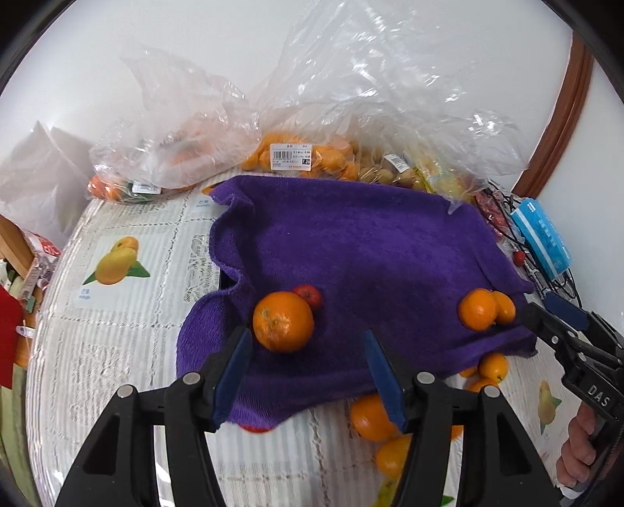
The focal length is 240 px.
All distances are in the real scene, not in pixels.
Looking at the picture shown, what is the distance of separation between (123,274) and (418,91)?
1.010ft

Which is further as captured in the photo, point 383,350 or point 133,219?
point 133,219

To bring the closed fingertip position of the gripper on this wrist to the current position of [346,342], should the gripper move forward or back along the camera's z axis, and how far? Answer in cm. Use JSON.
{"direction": "forward", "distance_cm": 5.1}

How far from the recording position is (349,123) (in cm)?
25.0

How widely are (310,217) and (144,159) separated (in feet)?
0.685

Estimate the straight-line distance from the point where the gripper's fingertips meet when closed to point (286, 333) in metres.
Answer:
0.023

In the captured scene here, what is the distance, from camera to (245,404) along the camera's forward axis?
12.1cm

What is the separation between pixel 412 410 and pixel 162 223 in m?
0.277

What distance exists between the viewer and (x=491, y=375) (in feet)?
0.514

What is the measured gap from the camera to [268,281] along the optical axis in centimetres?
20.4

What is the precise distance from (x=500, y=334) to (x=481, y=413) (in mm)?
169

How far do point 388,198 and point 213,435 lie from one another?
0.299m

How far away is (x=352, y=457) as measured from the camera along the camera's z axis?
0.433 ft

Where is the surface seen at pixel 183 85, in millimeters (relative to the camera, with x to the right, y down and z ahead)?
(-110, -164, 141)

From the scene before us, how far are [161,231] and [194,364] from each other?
16.7 cm

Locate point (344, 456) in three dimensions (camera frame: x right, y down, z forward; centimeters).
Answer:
(2.6, 13.3, 13.2)

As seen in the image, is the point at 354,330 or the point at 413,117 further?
the point at 354,330

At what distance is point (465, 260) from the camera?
26.4 centimetres

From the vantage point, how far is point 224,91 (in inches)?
5.98

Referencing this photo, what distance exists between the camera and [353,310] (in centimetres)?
20.0

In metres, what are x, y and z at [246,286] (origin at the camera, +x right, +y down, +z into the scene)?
(-0.042, 0.010, 0.158)

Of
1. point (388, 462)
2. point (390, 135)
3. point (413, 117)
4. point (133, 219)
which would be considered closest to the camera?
point (388, 462)

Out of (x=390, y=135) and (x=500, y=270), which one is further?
(x=390, y=135)

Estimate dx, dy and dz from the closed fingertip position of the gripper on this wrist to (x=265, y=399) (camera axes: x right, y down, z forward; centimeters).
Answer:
(-2.5, 3.9, -0.9)

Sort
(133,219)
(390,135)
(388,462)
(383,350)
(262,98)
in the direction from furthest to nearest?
(390,135), (133,219), (262,98), (388,462), (383,350)

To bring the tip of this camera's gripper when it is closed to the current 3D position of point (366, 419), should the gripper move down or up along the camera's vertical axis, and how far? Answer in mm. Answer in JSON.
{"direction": "down", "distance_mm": 61}

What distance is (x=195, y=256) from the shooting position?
21.1cm
